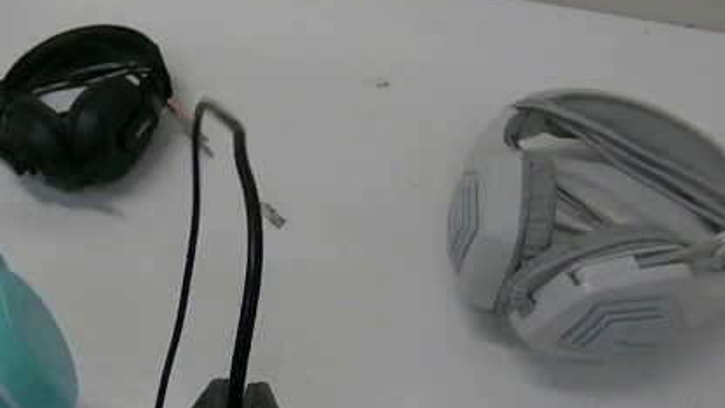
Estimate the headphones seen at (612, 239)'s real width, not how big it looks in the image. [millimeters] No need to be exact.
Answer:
179
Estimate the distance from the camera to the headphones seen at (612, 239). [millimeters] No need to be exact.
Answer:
373
